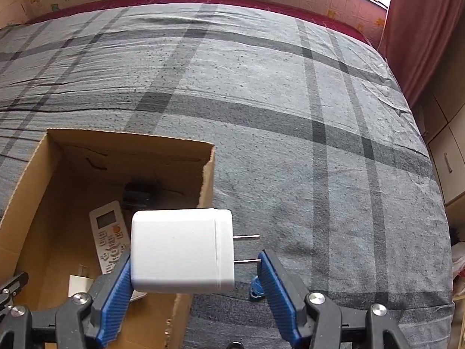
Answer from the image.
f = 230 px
Listing them left to right as the camera sees them, which should I name first, the white remote control located at x=111, y=236 or the large white charger located at x=181, y=250?
[A] the large white charger
[B] the white remote control
B
Taking max over x of the image's centre point and the white remote control located at x=111, y=236, which would be picked, the object or the centre?
[A] the centre
[B] the object
A
If the picture stays fixed, which way must the frame move to put the cardboard box located at x=77, y=171 in the centre, left or right?
[A] right
[B] left
B
